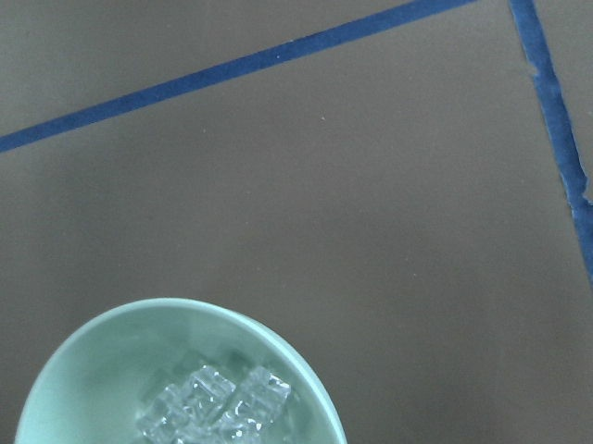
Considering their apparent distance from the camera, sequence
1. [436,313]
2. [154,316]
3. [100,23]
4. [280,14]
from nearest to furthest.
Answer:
[154,316]
[436,313]
[280,14]
[100,23]

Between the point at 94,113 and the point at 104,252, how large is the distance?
0.081 m

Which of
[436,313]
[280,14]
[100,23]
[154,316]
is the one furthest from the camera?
[100,23]

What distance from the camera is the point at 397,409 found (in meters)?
0.190

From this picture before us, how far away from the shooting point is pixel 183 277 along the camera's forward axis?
222 mm

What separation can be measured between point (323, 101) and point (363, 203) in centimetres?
5.5

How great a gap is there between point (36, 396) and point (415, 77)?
214 mm

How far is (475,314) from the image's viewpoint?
18.6cm

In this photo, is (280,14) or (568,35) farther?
(280,14)

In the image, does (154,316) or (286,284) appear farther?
(286,284)

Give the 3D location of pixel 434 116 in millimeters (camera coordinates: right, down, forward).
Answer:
(63, -48, 198)

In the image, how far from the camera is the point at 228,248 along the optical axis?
0.713ft

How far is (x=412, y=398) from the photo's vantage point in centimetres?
18.9

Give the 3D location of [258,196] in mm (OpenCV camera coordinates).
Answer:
(-20, -12, 216)

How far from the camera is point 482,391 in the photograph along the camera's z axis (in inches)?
7.17

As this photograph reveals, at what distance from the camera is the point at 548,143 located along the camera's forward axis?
0.607 ft

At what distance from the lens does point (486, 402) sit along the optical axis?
18.1 cm

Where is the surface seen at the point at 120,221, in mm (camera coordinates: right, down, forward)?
(-97, 0, 235)

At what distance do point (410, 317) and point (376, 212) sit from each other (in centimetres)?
5.0

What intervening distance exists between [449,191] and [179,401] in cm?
15.7

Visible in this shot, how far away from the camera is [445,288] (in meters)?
0.190

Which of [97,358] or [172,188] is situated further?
[172,188]

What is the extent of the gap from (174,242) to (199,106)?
7.4 centimetres
